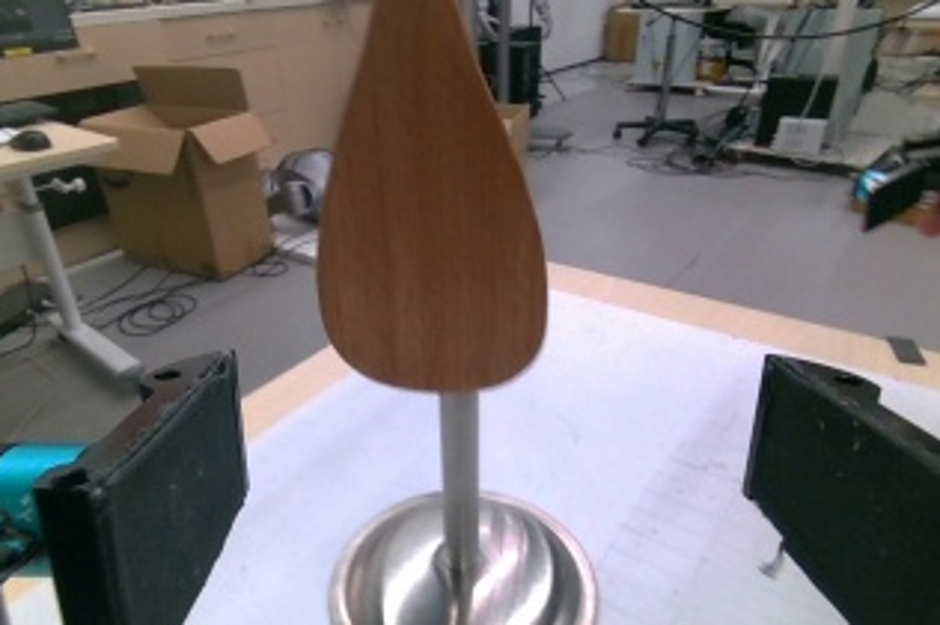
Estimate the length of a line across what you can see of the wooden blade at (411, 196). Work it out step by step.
Physical size: about 5.8 cm
Edge pixels: (325, 196), (528, 196)
Size in pixels = 528 - 325 = 203 px
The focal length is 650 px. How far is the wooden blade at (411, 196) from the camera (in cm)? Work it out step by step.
Depth = focal length * physical size / size in pixels = 650 * 5.8 / 203 = 18.6 cm
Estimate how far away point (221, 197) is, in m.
2.182
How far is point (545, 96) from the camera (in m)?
5.269
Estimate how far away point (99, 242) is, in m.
2.485
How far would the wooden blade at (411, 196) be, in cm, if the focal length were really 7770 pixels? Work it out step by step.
Depth = focal length * physical size / size in pixels = 7770 * 5.8 / 203 = 222.0 cm
